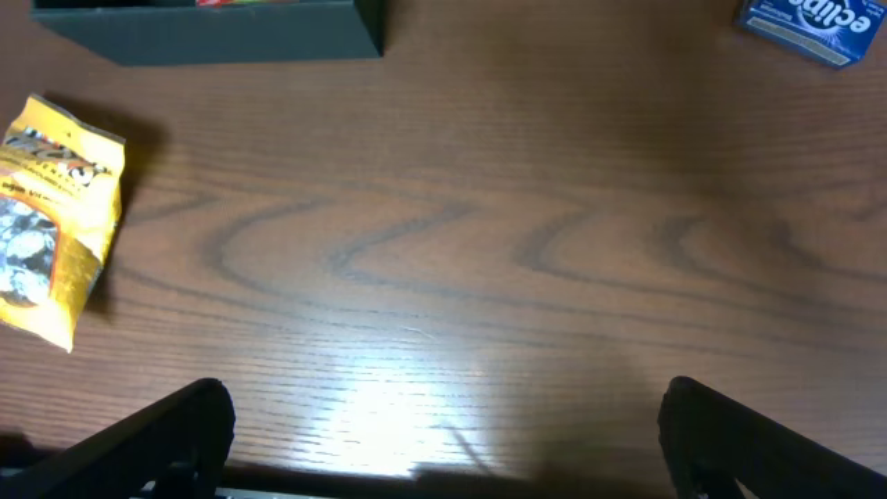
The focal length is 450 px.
<question>Relative to the gripper, where exactly is the yellow packet at (60, 154): left/right, above/below, ahead/behind?</question>
<answer>10.5 in left, 0.1 in up, 9.3 in forward</answer>
<question>Would you say the blue packet at (826, 28) is less than 5.6 in from the gripper's fingertips? (yes/no)</question>
<answer>No</answer>
